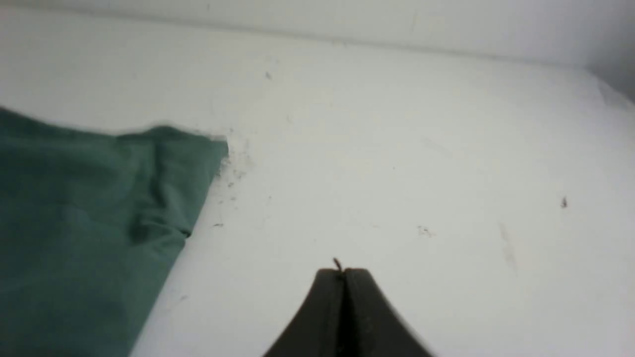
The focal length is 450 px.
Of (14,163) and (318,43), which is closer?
(14,163)

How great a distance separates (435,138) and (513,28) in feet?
1.249

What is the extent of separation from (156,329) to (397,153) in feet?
0.994

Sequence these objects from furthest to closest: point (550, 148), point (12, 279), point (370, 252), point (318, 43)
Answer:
1. point (318, 43)
2. point (550, 148)
3. point (370, 252)
4. point (12, 279)

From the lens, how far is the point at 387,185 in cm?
42.6

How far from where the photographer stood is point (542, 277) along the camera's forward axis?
344 mm

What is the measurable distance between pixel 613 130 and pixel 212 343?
58.9cm

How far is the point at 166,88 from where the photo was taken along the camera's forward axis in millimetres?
549

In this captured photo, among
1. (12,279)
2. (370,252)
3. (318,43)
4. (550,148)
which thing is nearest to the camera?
(12,279)

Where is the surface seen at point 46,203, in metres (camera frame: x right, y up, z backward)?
(-0.211, -0.012, -0.340)

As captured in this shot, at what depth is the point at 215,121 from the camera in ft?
1.609

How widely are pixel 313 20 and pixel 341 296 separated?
741mm

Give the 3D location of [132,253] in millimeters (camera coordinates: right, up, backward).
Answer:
(-131, -45, -304)

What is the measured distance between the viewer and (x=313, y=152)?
46.1 centimetres

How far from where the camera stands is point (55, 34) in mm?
660

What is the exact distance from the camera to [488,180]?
1.497 ft

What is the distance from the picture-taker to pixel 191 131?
0.465 meters

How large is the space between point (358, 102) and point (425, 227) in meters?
0.252

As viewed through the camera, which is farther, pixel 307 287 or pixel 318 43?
pixel 318 43

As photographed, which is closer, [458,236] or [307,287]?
[307,287]

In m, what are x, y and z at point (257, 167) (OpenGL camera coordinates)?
(-0.066, 0.018, -0.425)

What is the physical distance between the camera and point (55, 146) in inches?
15.80

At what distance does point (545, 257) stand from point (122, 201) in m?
0.340
